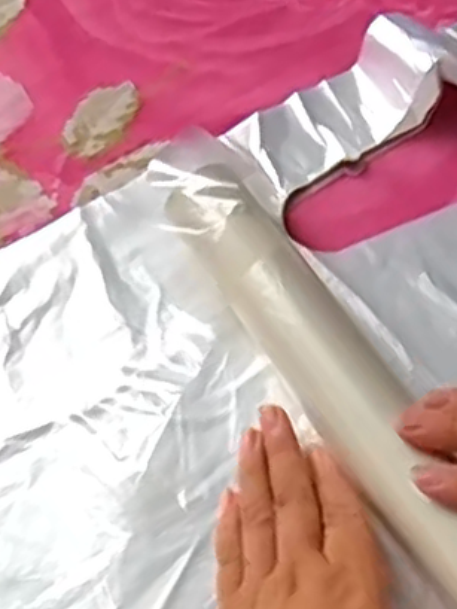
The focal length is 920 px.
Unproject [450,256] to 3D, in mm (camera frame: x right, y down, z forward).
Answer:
(106, -23, 434)

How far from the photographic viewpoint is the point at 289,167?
0.467 meters

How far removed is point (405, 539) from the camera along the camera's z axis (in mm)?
356

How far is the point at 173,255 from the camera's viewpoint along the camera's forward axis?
44.5 centimetres

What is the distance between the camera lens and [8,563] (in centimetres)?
37.9

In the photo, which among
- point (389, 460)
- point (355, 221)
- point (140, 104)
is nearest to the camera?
point (389, 460)

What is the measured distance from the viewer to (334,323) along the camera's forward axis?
39.1 centimetres

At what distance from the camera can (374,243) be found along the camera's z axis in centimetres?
44.2

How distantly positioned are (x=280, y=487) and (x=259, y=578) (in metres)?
0.040

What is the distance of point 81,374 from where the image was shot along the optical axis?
41.7 centimetres

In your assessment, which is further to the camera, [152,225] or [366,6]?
[366,6]

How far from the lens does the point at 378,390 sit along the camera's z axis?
376mm

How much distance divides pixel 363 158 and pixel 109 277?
14.2cm

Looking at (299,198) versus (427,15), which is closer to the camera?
(299,198)

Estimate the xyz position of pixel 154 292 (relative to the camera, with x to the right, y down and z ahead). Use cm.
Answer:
(-3.5, -0.6, 43.8)

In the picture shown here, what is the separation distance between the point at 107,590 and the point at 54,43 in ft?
1.002

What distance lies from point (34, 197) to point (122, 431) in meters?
0.141

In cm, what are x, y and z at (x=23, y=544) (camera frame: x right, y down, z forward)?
(-8.5, 9.9, 38.3)

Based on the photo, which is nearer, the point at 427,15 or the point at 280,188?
the point at 280,188

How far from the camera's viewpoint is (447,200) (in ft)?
1.488

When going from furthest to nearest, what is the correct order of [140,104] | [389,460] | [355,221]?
[140,104], [355,221], [389,460]

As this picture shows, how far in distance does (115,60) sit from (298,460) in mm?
259

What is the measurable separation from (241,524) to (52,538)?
8.0 centimetres
